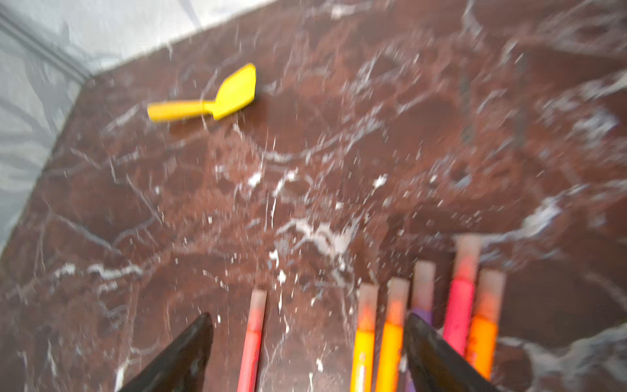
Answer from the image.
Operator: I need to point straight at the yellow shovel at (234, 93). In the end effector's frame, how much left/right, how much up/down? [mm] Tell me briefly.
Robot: It's 106 millimeters to the left and 68 millimeters up.
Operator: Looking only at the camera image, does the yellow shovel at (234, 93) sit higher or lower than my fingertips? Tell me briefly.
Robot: In the camera image, the yellow shovel at (234, 93) appears higher than the fingertips.
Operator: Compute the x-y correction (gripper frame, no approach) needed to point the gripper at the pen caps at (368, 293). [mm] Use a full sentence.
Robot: It's 60 millimeters to the right and 77 millimeters down in the gripper's frame.
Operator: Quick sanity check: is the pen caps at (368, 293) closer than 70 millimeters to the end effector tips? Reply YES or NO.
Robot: NO
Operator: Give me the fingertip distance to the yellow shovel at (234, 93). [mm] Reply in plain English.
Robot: Straight-line range from the fingertips to the yellow shovel at (234, 93): 341 millimeters.
